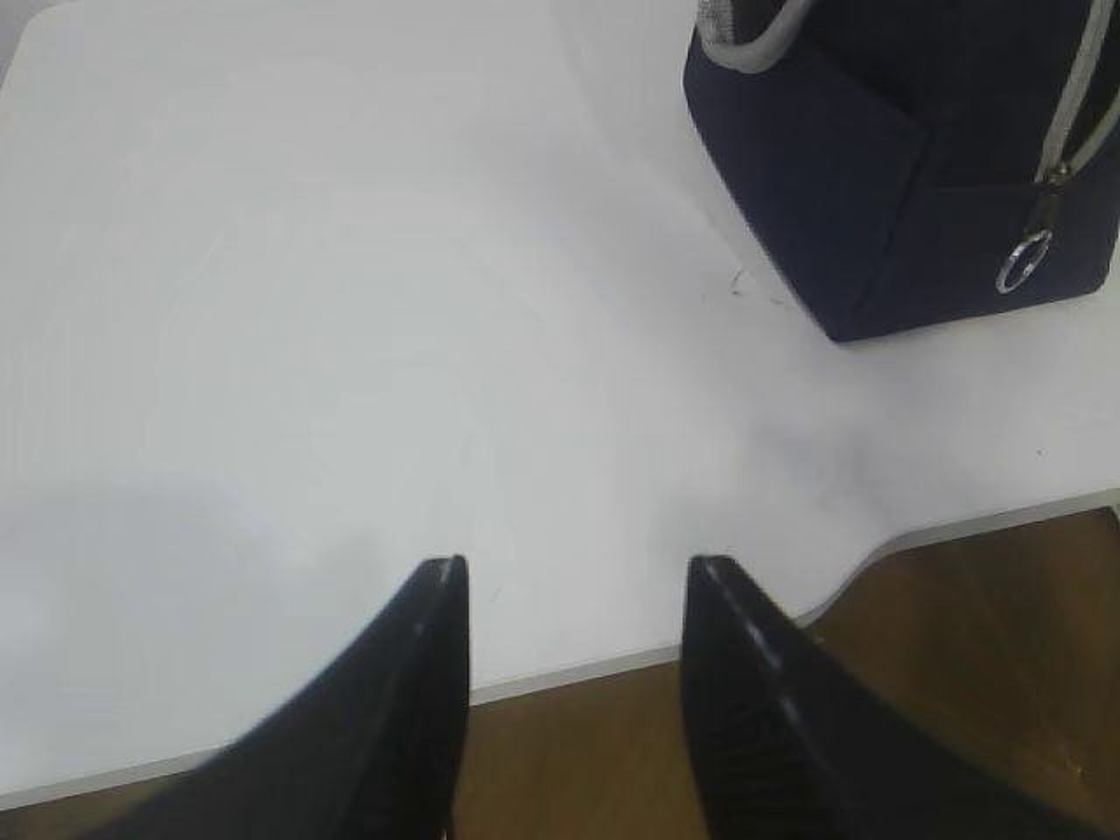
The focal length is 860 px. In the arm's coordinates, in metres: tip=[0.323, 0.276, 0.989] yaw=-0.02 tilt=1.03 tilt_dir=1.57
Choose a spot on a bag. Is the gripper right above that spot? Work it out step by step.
Bag: pixel (910, 158)
Going straight down, the gripper lands: below the image
Gap right in the image: about 0.125 m
Gap up in the image: about 0.222 m
Image right, in the arm's axes = (cos(yaw), sin(yaw)) = (cos(-0.02), sin(-0.02)) = (1.000, -0.020)
Image up, in the arm's axes = (-sin(yaw), cos(yaw)) = (0.020, 1.000)
Move = gap right * image right + gap up * image up = 0.125 * (1.000, -0.020) + 0.222 * (0.020, 1.000) = (0.129, 0.220) m
Target = tip + move = (0.323, 0.276) + (0.129, 0.220) = (0.452, 0.496) m
Distance to move = sqrt(0.129^2 + 0.220^2) = 0.255 m
Lined up (within 0.02 m)? 0.255 >= 0.02, so no
